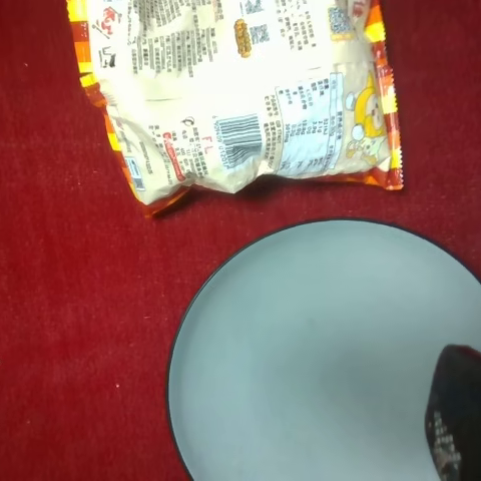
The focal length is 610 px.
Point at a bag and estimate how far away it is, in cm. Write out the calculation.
Pixel: (249, 90)
Opposite edges: (101, 109), (392, 78)
Apparent size = √((392 - 101)² + (109 - 78)²) = 293 px
True size ≈ 17.9 cm
Depth = focal length · true size / apparent size = 610 · 17.9 / 293 = 37.3 cm
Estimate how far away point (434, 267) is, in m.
0.388
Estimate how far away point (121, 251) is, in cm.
41.3
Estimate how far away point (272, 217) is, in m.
0.410
